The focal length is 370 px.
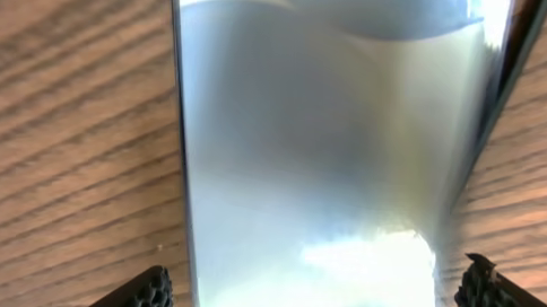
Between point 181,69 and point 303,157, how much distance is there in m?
0.043

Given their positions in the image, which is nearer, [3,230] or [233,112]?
[233,112]

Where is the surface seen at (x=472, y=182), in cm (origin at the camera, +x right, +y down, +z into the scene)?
(6.2, 0.9, 10.8)

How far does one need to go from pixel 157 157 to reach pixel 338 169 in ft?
0.182

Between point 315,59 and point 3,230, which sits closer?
point 315,59

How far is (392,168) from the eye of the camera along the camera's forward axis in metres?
0.108

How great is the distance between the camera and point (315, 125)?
0.346ft

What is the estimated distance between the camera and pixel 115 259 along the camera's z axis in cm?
13.3

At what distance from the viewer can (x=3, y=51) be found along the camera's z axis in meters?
0.109

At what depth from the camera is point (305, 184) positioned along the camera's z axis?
0.113 metres

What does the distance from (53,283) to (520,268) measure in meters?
0.166

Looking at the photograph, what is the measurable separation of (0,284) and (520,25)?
0.191m

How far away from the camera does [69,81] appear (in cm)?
11.1

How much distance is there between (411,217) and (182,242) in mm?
76

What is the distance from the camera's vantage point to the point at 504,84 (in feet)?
0.317

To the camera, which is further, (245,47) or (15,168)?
(15,168)

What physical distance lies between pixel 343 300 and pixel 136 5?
0.370 ft

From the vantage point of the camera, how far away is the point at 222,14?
98mm

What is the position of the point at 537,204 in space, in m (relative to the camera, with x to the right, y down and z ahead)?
(0.084, 0.016, 0.109)

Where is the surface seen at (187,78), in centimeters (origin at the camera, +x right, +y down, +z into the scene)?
(-2.4, -2.1, 10.6)

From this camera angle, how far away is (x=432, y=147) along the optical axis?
4.10 inches
